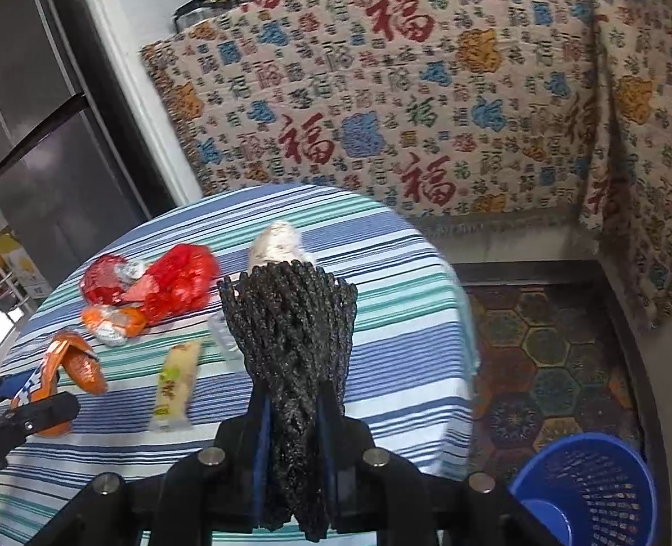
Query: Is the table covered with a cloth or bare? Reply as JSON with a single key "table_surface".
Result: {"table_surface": "covered"}
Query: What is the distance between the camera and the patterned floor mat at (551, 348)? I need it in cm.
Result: roughly 80.2 centimetres
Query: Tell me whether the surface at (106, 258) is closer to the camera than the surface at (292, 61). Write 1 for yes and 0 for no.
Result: 1
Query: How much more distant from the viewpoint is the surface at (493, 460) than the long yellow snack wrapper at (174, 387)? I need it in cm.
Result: roughly 34.1 centimetres
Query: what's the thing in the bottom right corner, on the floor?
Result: Blue plastic basket
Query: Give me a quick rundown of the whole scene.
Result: A round-edged table with a striped cloth has several small packages on it, mostly red, orange and yellow, with a black gripper in the foreground. Behind it hangs a beige fabric covered in colourful Chinese characters. The floor to the right has a hexagon pattern.
